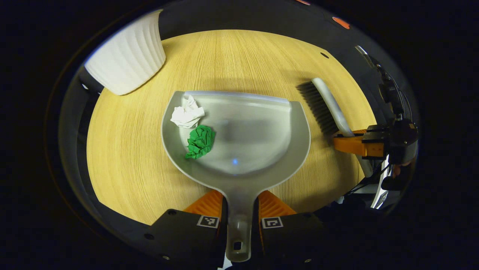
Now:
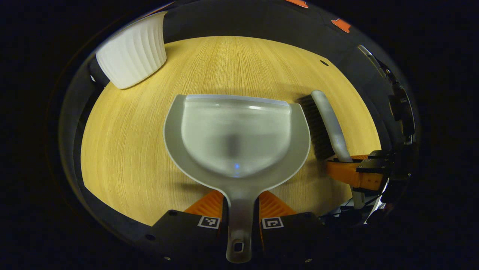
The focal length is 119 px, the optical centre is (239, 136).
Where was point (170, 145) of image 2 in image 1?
moved
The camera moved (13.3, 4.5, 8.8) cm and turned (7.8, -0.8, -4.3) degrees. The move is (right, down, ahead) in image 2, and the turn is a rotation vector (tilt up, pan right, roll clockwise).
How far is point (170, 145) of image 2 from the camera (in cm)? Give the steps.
Match in image 1: it moved, so can't triangulate
Estimated depth ~ 12.7 cm
